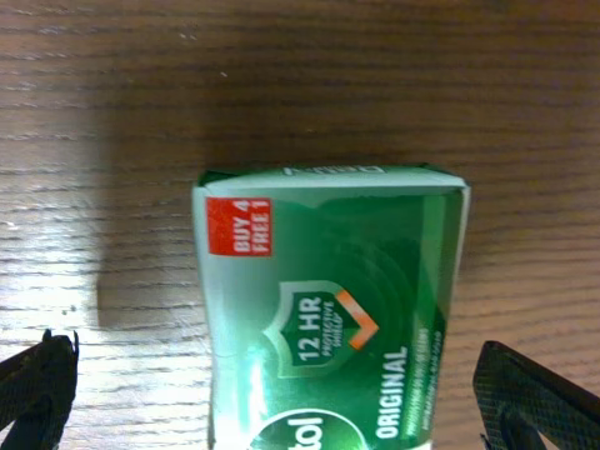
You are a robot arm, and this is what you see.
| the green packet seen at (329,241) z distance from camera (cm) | 7.8 |
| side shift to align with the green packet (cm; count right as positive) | +1.1 |
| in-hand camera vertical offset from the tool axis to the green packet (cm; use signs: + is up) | +3.5 |
